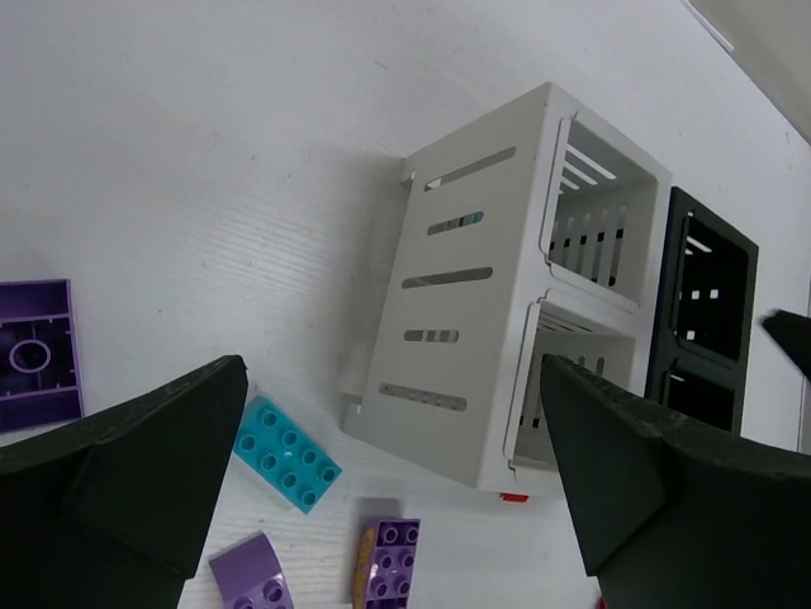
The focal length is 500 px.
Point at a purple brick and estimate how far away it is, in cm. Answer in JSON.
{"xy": [249, 576], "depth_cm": 26.1}
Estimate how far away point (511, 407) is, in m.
0.210
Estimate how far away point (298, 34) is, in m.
0.301
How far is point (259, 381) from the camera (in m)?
0.283
